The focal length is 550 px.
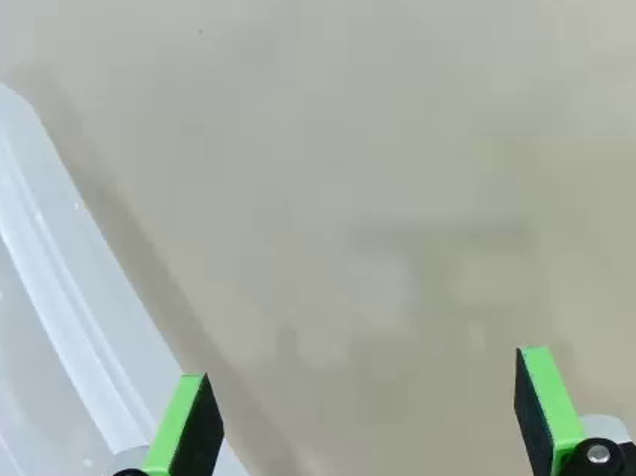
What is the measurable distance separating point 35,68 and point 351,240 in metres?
0.230

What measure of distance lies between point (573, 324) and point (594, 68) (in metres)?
0.125

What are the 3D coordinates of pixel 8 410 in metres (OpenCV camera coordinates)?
(-0.193, 0.108, 0.290)

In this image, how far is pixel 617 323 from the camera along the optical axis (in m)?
0.224

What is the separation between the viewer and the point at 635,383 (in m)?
0.219

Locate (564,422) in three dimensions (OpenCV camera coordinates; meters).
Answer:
(0.051, 0.039, 0.102)

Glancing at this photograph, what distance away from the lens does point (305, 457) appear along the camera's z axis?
250 mm

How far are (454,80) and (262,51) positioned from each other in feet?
0.326

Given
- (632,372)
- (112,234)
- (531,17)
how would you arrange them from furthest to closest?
(112,234)
(531,17)
(632,372)

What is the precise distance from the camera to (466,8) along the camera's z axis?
0.823ft

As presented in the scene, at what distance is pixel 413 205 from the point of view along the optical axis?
24.9cm

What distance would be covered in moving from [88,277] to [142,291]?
0.057 meters

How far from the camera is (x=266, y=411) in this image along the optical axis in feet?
0.838

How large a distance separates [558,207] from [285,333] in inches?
5.55

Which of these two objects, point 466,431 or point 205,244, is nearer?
point 466,431

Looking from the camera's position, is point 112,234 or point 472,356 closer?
point 472,356

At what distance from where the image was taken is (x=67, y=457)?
0.915 feet

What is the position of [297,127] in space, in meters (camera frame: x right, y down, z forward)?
(-0.010, -0.054, 0.264)

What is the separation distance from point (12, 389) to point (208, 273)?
0.155 metres

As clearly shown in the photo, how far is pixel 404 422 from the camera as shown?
241 millimetres

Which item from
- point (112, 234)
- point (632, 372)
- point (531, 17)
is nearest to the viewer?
point (632, 372)

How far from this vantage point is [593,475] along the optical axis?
85 mm

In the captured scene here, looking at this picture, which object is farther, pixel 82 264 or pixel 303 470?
pixel 303 470
